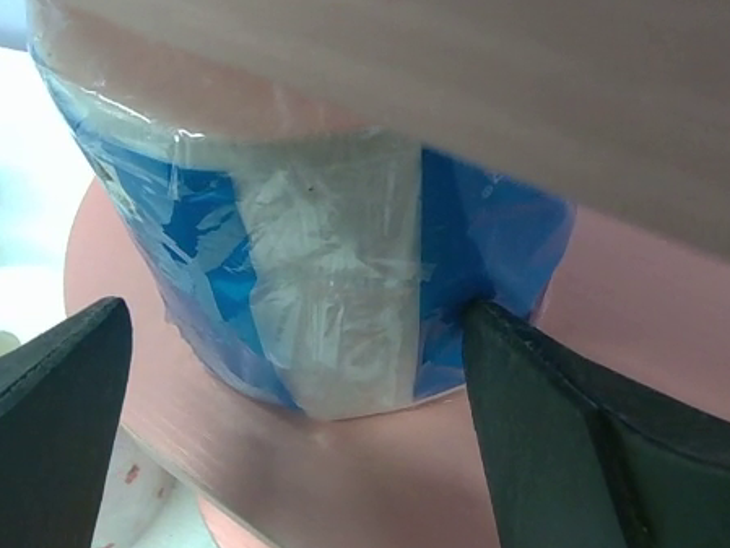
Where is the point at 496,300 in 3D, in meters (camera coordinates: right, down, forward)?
(0.027, 0.005, 0.151)

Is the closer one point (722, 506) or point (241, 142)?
point (722, 506)

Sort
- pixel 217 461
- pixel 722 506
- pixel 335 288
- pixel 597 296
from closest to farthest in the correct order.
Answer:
pixel 722 506
pixel 335 288
pixel 217 461
pixel 597 296

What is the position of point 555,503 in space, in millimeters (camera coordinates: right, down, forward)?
(26, 31, 101)

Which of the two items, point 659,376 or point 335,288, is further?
point 659,376

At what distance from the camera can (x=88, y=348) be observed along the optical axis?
0.384 feet

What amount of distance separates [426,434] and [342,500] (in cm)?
2.6

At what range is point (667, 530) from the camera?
7.1cm

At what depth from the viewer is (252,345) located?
0.472ft

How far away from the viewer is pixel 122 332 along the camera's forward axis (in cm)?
14.0

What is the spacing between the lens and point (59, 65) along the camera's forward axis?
100 mm

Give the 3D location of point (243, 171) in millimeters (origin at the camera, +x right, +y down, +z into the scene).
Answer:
(-18, -15, 100)

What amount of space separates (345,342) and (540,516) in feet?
0.17

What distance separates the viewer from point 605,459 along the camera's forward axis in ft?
0.28

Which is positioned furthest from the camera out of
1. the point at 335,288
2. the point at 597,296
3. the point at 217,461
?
the point at 597,296

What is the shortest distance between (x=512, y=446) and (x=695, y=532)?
5.3 cm

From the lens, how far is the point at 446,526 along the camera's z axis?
0.17 meters

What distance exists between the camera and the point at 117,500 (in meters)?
0.32

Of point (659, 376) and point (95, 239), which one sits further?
point (95, 239)

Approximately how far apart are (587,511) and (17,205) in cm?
48.9

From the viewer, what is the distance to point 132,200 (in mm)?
113

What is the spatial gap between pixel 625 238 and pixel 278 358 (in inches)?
4.51

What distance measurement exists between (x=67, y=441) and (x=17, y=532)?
1.9cm
